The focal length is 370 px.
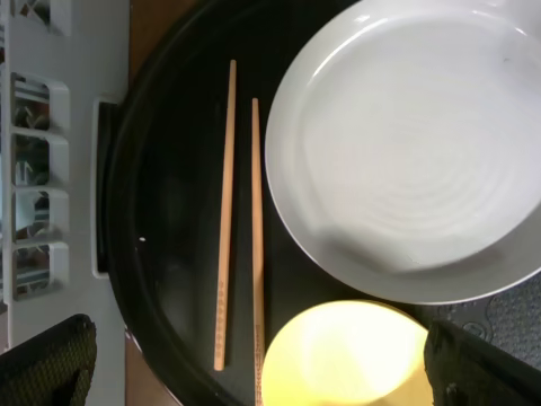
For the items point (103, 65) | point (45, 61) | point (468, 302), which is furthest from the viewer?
point (103, 65)

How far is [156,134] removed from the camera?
12.18 inches

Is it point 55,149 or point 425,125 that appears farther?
point 55,149

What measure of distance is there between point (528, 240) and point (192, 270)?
233 millimetres

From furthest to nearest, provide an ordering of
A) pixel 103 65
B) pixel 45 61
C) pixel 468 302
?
pixel 103 65 > pixel 45 61 > pixel 468 302

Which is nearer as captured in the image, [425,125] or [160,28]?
[425,125]

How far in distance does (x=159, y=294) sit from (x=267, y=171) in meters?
0.153

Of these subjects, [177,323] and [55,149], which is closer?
[55,149]

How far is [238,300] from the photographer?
288 mm

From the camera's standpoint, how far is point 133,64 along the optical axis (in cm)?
31.6

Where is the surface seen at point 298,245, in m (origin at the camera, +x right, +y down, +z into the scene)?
(0.020, 0.031, 0.268)

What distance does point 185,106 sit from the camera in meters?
0.297

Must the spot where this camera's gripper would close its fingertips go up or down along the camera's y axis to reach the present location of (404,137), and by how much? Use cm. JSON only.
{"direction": "up", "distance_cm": 7.7}

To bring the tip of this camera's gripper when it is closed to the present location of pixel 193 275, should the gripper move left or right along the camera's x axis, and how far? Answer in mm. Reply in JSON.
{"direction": "left", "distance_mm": 61}

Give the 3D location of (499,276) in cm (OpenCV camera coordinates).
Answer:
(13.3, 4.3, 21.5)

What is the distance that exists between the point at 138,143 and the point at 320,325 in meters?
0.209

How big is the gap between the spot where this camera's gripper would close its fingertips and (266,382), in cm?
16.0

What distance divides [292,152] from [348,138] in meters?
0.039

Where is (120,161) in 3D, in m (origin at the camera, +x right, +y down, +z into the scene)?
(-0.128, -0.035, 0.305)

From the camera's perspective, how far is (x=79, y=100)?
0.278m

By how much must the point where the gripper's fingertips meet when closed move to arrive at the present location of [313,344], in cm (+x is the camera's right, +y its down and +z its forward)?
(3.3, 6.2, 15.5)

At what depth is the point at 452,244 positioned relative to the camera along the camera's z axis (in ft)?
0.757

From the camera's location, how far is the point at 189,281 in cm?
30.4

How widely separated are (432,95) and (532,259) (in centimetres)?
11.1

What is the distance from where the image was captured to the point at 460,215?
8.97 inches

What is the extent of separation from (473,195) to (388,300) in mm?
85

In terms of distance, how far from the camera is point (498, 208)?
22.0 centimetres
